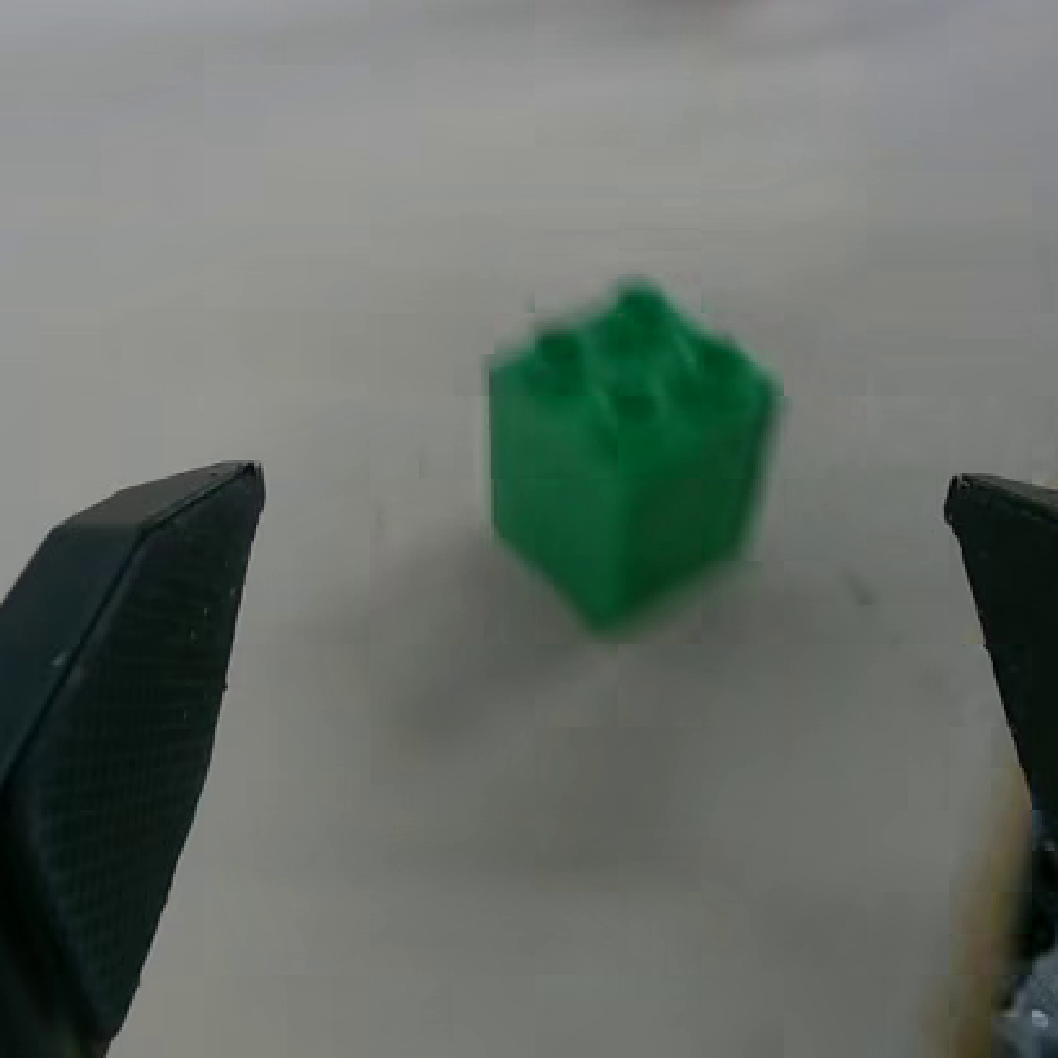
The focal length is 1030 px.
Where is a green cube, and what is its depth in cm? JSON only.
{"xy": [629, 417], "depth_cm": 14.8}
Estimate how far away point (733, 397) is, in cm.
15.1
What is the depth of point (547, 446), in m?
0.154
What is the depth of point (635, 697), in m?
0.156
